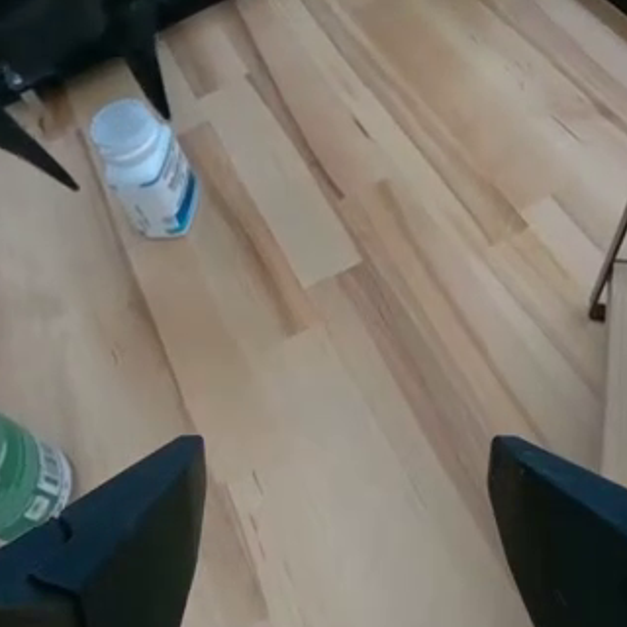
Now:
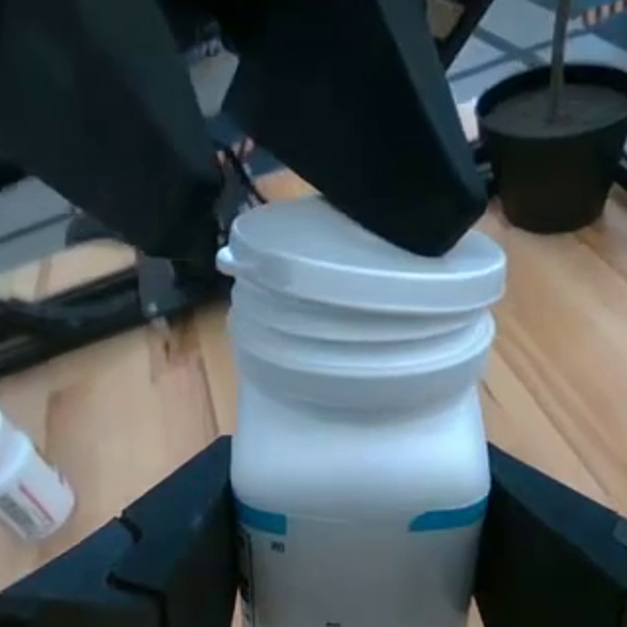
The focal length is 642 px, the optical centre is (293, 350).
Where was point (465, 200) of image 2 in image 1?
moved
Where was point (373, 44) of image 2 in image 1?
moved
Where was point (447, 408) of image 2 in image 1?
moved
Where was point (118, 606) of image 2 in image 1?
on the gripper
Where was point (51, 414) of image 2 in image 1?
out of view
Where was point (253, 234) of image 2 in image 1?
moved
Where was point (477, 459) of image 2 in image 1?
moved
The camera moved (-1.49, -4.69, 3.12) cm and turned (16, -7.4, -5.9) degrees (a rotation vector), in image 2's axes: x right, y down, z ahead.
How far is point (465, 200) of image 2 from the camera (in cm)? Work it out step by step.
In image 1: it moved, so can't triangulate
Depth ~ 8.1 cm
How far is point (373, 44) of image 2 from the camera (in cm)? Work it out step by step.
In image 1: it moved, so can't triangulate
Depth ~ 9.5 cm
